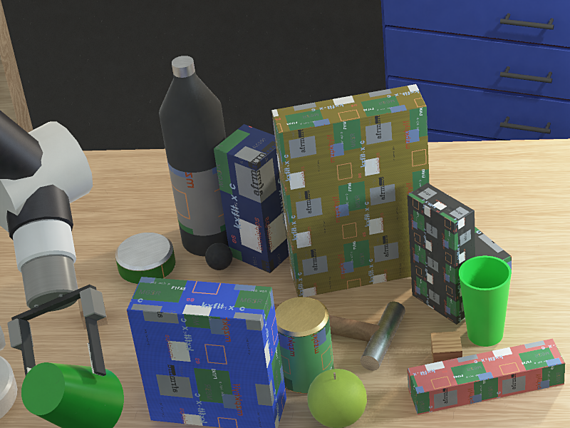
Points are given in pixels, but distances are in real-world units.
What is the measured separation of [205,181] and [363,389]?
1.341 ft

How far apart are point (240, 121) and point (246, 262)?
193.7cm

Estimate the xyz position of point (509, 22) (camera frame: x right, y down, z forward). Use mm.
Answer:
(488, -416, 3065)

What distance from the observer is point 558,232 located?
2.050 meters

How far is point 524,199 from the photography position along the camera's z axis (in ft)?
6.947

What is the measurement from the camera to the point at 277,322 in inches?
70.61

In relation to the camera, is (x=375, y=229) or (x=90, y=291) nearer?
(x=90, y=291)

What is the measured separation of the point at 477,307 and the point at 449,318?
0.320ft

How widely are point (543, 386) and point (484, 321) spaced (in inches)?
4.46

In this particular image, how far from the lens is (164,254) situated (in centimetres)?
204.0

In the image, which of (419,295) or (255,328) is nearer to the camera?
(255,328)

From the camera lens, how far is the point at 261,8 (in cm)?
445.0

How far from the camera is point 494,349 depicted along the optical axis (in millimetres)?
1875

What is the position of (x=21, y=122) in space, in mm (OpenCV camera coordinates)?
(-551, -192, 2955)

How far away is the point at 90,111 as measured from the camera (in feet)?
13.383

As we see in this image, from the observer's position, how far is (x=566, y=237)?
2041 millimetres

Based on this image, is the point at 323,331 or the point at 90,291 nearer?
the point at 90,291
